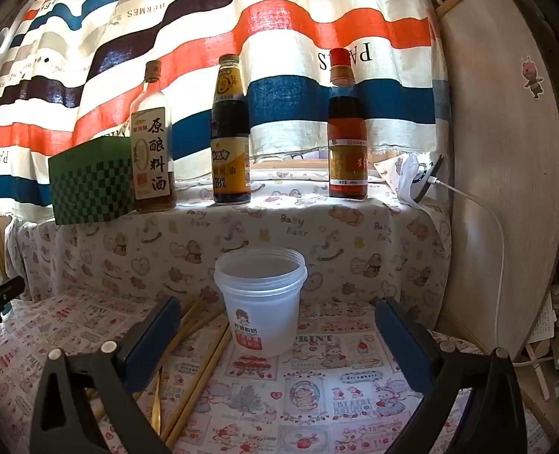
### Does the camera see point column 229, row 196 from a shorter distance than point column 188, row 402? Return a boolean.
false

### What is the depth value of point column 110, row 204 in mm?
Depth: 279 mm.

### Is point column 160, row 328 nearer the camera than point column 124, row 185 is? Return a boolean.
true

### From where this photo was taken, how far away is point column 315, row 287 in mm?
About 323 mm.

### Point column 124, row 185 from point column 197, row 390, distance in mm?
Roughly 317 mm in a straight line.

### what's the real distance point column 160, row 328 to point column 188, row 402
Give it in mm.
About 145 mm apart.

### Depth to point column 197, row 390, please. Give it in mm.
Depth: 168 mm.

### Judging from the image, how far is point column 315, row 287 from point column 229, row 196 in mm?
182 mm or so.

